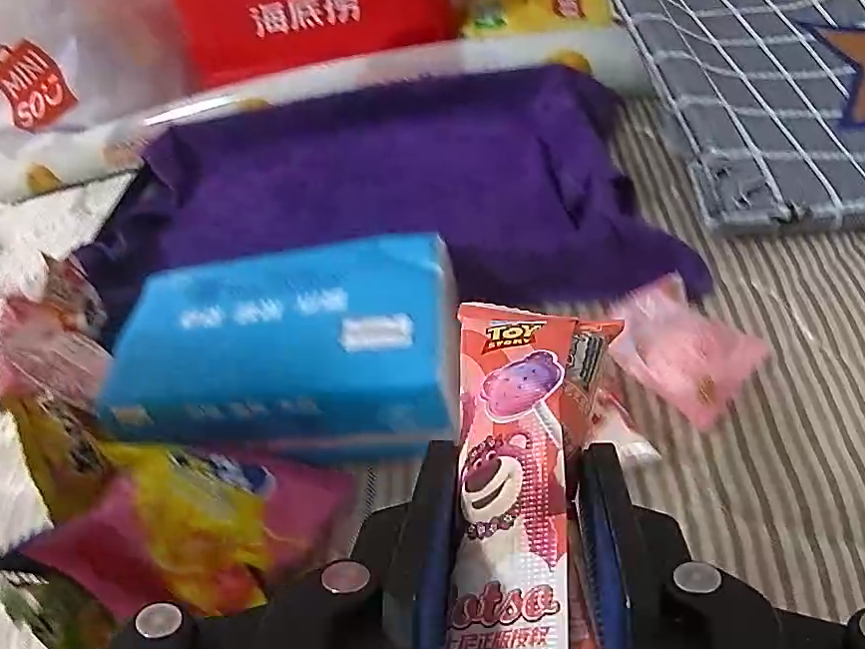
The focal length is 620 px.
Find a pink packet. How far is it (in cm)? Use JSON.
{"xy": [687, 357], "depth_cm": 25.3}
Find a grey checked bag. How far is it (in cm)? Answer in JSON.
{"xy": [759, 96], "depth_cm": 37.1}
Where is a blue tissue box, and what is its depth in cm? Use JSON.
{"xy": [321, 352], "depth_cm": 22.2}
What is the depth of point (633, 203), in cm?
33.8
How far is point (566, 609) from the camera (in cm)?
8.6
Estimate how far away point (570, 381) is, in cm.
11.2
